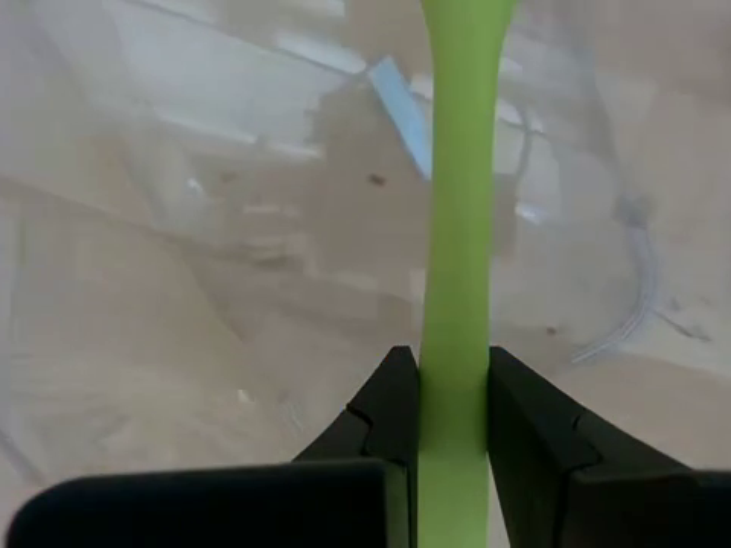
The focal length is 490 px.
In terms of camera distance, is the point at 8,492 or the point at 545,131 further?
the point at 8,492

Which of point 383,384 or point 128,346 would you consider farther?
point 128,346

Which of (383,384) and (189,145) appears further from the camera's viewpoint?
(189,145)

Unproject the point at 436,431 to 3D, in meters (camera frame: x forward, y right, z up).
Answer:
(0.090, 0.013, -0.029)

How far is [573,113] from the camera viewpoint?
15.7 centimetres

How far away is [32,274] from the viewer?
174mm

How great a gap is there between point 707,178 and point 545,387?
13.1 cm

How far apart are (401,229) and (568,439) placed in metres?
0.112

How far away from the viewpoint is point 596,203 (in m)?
0.165

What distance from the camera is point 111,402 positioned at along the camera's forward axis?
0.614 ft

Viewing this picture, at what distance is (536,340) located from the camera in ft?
0.588

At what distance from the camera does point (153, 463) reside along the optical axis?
0.640 ft

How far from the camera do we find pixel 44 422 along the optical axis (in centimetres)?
19.0

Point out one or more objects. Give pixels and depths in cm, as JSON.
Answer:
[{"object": "light-green utensil", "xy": [457, 198], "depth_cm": 8.9}]

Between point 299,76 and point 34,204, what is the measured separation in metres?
0.096

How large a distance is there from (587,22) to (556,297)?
3.60 inches

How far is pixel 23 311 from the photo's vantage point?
0.582 feet

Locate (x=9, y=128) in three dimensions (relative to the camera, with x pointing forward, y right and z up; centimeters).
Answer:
(16.1, -11.0, 4.5)
